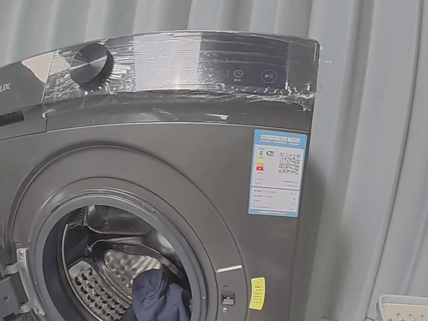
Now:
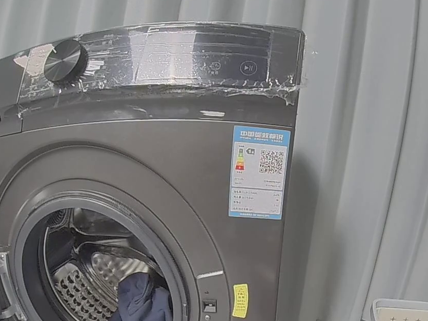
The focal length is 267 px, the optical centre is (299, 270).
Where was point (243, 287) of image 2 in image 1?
[261, 281]
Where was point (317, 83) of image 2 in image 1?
[328, 90]
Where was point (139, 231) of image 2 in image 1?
[162, 226]
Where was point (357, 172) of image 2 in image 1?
[362, 173]
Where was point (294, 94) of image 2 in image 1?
[311, 100]
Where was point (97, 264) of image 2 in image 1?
[110, 262]
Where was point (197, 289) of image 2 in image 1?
[216, 282]
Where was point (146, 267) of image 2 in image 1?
[159, 265]
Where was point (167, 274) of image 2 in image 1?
[188, 267]
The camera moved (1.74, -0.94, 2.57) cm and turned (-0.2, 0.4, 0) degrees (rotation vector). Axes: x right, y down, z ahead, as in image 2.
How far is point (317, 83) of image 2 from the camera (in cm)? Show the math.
Same point in image 1: (328, 90)
Lens distortion: too large to triangulate
Depth by eye ~ 73.9 cm
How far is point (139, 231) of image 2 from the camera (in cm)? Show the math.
Same point in image 1: (162, 226)
Lens distortion: too large to triangulate
Depth by eye ~ 31.8 cm
